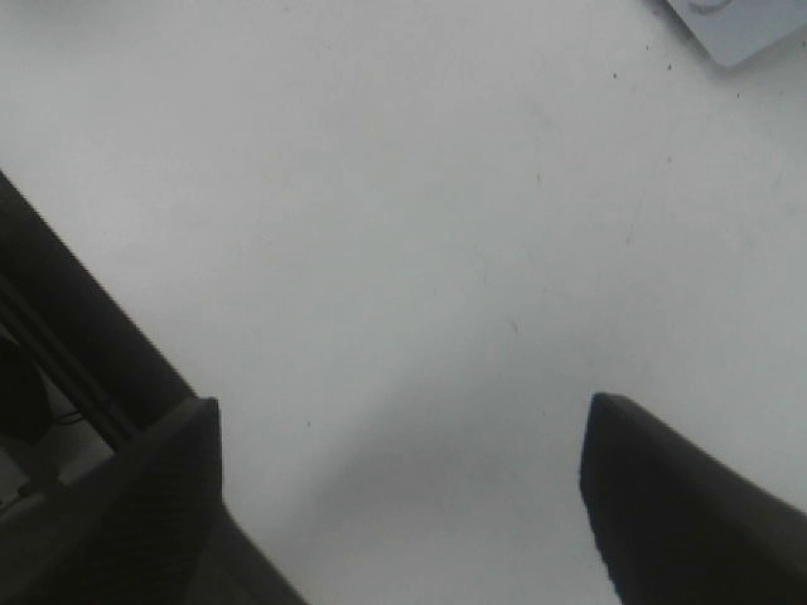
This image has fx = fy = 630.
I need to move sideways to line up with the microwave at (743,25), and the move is 7 inches right.
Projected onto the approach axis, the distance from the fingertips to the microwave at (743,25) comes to 9 inches.
